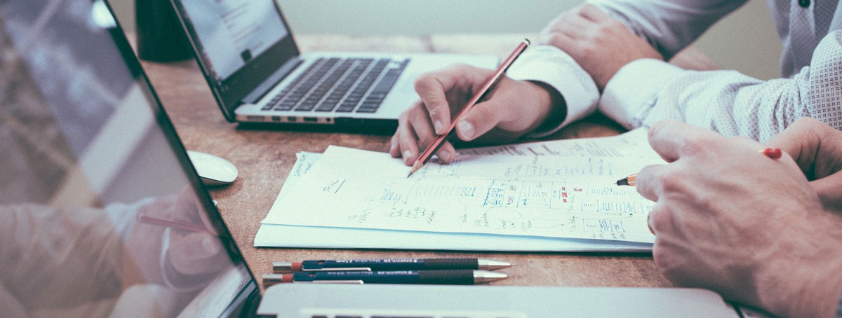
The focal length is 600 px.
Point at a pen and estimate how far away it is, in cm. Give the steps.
Pixel: (389, 277)
Opposite edges: (262, 277), (506, 276)
Size in pixels = sqrt((506 - 262)^2 + (277 - 276)^2) = 244 px
True size ≈ 14.3 cm
Depth = focal length * true size / size in pixels = 600 * 14.3 / 244 = 35.2 cm
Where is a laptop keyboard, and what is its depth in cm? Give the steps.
Pixel: (339, 86)
Opposite edges: (262, 108), (408, 62)
Size in pixels = sqrt((408 - 262)^2 + (108 - 62)^2) = 153 px
True size ≈ 16.7 cm
Depth = focal length * true size / size in pixels = 600 * 16.7 / 153 = 65.5 cm
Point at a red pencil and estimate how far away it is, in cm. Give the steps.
Pixel: (763, 151)
Opposite edges: (617, 182), (779, 151)
Size in pixels = sqrt((779 - 617)^2 + (182 - 151)^2) = 165 px
True size ≈ 9.5 cm
Depth = focal length * true size / size in pixels = 600 * 9.5 / 165 = 34.5 cm
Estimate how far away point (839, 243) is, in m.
0.328
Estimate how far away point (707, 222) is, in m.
0.344
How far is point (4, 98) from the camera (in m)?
0.252
